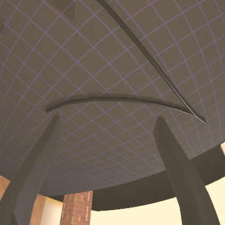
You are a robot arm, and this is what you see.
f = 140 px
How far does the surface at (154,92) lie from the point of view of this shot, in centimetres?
18.2 cm
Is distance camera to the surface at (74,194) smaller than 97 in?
yes
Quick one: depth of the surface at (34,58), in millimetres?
146 mm
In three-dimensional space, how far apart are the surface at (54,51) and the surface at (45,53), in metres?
0.013 m
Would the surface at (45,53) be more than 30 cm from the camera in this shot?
no
